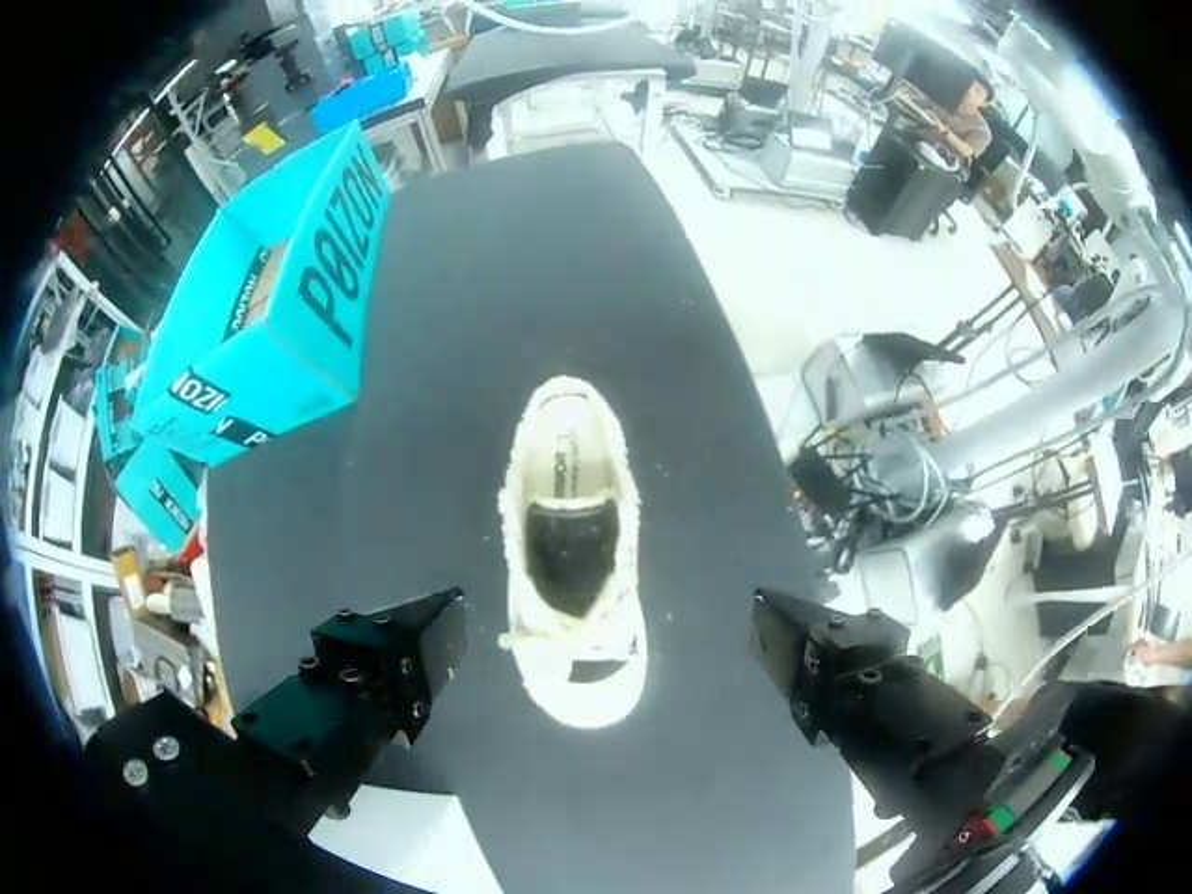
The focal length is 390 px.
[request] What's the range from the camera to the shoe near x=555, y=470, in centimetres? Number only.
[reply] 30.3
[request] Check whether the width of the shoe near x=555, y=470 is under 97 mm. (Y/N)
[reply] Y.
